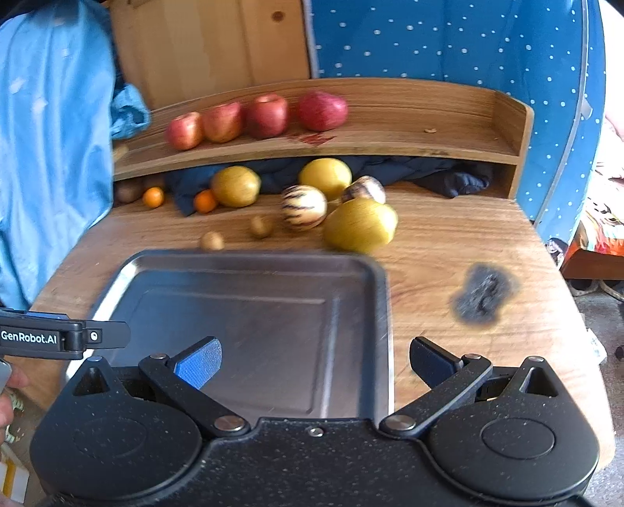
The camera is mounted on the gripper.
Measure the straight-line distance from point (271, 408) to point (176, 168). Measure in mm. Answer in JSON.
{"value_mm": 355}

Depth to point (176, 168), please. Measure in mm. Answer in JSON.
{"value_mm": 376}

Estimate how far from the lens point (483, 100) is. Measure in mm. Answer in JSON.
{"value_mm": 335}

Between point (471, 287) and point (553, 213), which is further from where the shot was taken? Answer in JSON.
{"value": "point (553, 213)"}

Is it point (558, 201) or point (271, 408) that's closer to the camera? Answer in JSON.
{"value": "point (271, 408)"}

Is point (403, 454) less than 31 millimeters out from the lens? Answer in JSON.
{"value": false}

